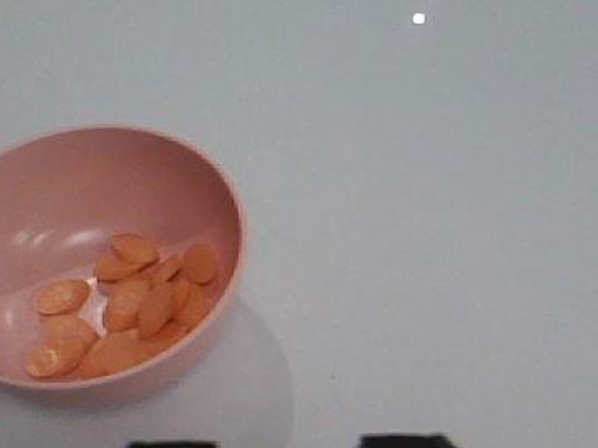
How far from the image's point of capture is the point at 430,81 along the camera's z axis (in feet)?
1.559

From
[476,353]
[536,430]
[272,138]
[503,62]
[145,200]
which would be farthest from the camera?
[503,62]

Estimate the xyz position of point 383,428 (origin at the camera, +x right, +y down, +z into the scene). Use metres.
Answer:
(0.035, 0.085, 0.339)

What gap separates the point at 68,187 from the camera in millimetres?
379

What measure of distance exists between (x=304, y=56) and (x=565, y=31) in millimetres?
154

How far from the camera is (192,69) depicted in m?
0.482

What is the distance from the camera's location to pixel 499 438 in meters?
0.337

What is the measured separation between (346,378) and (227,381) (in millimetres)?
52

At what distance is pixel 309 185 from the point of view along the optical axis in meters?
0.425

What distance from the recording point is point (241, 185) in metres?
0.425

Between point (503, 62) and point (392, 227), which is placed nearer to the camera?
point (392, 227)

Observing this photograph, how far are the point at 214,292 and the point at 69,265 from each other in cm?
7.3

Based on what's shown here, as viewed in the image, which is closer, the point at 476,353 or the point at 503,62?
the point at 476,353

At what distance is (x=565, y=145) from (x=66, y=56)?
286 mm

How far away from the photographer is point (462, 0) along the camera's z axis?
1.708 ft

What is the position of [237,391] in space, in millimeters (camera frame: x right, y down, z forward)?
(-26, 72, 350)

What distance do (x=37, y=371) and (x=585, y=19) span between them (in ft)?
1.227

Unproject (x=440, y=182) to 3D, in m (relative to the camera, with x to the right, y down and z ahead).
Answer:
(0.072, -0.021, 0.427)

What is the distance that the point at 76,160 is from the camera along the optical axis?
375 mm

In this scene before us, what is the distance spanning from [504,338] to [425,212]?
0.078 metres

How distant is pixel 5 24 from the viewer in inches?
20.02

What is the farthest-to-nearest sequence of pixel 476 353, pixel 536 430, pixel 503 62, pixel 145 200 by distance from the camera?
pixel 503 62 → pixel 145 200 → pixel 476 353 → pixel 536 430

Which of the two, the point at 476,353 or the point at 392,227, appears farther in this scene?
the point at 392,227
